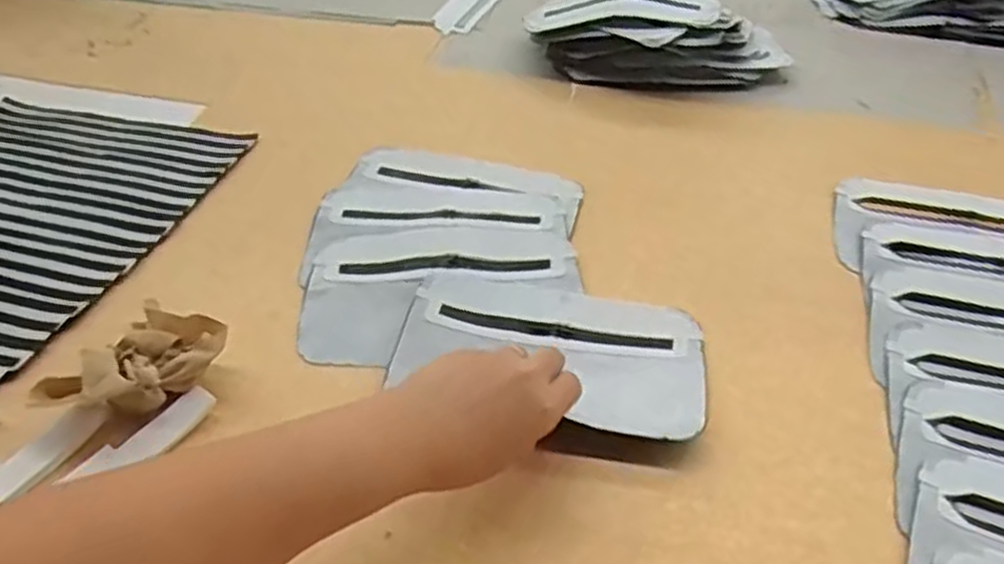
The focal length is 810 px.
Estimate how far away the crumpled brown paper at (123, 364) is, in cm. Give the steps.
Edges: (29, 404), (227, 327)
Actual size: about 12.8 cm
Size in the image = sqrt((227 - 29)^2 + (404 - 327)^2) = 212 px
Depth = focal length * actual size / size in the image = 810 * 12.8 / 212 = 48.9 cm
